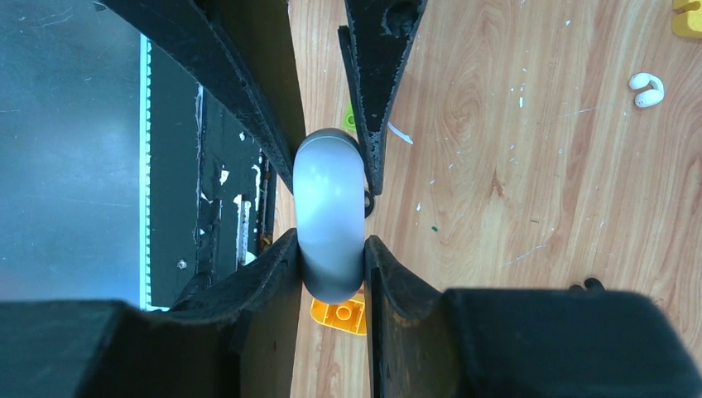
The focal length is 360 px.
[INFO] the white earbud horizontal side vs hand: right
